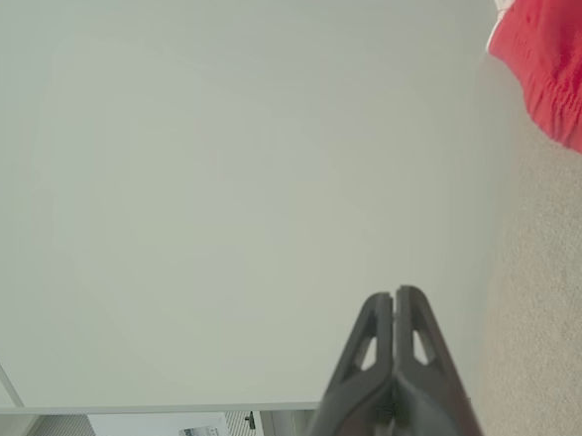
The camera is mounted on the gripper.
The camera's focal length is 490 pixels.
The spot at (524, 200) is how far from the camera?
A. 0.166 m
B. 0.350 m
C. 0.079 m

B. 0.350 m

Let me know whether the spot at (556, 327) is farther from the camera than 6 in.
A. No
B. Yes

B. Yes

